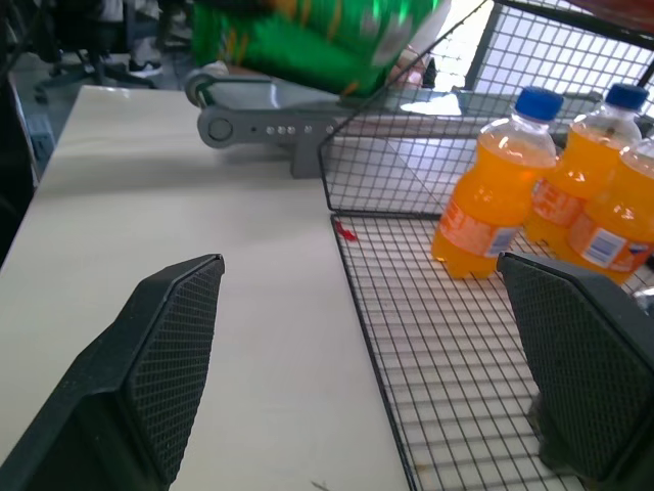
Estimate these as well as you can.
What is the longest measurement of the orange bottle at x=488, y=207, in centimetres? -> It's about 15.5cm long.
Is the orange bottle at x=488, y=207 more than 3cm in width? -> yes
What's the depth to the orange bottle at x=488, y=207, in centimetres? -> Approximately 30.3cm.
